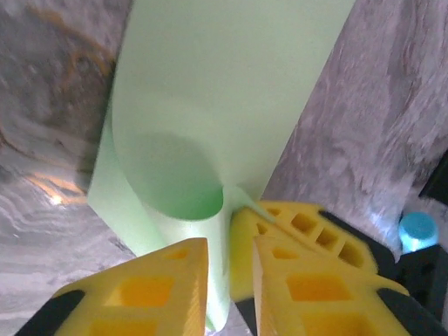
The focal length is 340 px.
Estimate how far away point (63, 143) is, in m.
0.094
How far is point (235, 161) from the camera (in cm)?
14.9
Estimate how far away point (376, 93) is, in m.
0.214
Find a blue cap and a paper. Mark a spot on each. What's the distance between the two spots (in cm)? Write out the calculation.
Blue cap: at (417, 230), depth ≈ 40.8 cm
Paper: at (241, 8), depth ≈ 11.3 cm
Difference across the image ≈ 28.1 cm
Depth difference = 40.8 − 11.3 = 29.5 cm
Distance = √(difference across the image² + depth difference²) = √(28.1² + 29.5²) = 40.7 cm
